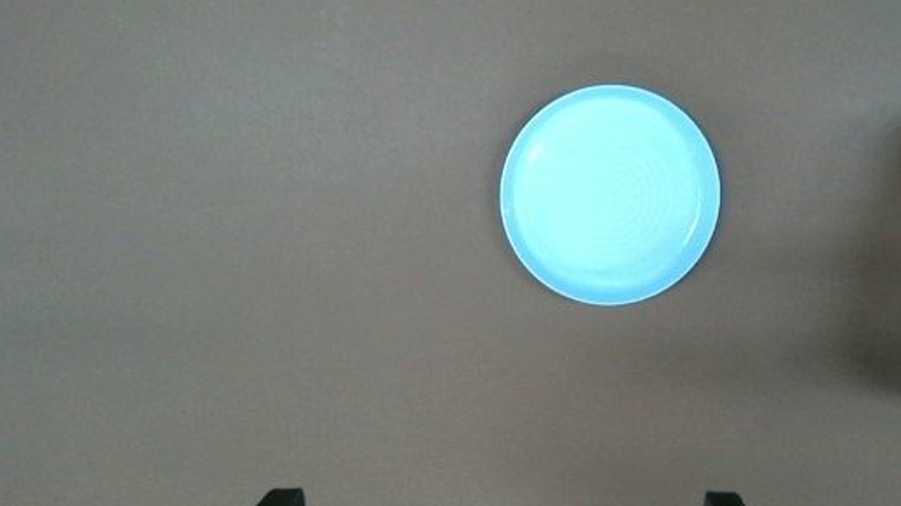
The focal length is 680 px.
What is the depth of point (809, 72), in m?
0.568
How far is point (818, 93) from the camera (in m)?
0.571
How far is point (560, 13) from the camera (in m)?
0.569
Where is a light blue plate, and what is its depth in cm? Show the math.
Pixel: (607, 173)
Edges: (610, 86), (610, 305)
Span in pixels = 305 − 86 = 219 px
Actual span ≈ 18.6 cm
Distance = focal length × actual span ÷ span in pixels = 680 × 18.6 ÷ 219 = 57.8 cm
